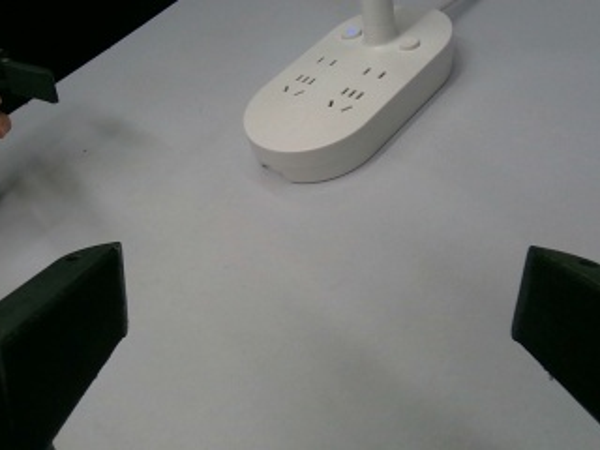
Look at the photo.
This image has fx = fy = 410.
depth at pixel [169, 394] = 21.2 centimetres
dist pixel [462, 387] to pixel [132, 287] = 20.1 centimetres
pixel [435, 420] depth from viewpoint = 17.5 centimetres
